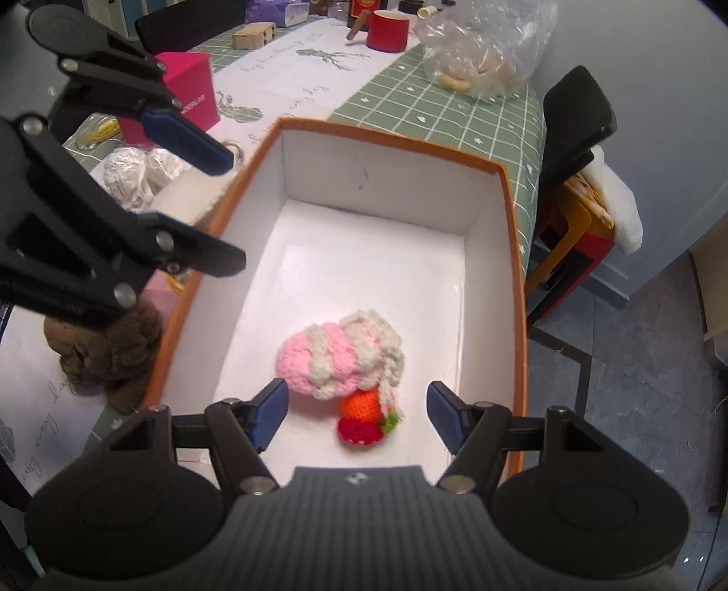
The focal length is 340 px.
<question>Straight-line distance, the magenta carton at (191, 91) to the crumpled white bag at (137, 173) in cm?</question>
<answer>13.4 centimetres</answer>
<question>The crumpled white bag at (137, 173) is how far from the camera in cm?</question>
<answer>33.1 centimetres</answer>
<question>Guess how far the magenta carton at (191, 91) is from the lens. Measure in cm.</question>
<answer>34.6 centimetres</answer>
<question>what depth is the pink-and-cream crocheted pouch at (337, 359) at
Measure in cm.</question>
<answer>23.1 centimetres</answer>
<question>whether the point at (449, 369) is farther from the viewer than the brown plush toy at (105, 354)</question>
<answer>Yes</answer>
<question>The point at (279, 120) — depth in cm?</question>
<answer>26.9 centimetres</answer>
